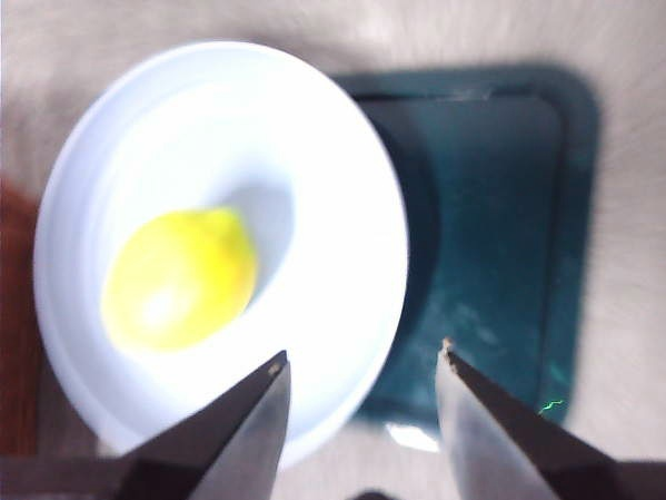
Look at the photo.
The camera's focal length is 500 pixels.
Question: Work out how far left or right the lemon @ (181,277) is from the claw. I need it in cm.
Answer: left: 7.3

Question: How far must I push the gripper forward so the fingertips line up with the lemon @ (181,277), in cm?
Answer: 7.9

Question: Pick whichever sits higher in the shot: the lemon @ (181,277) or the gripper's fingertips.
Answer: the lemon @ (181,277)

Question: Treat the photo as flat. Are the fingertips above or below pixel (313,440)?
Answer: above

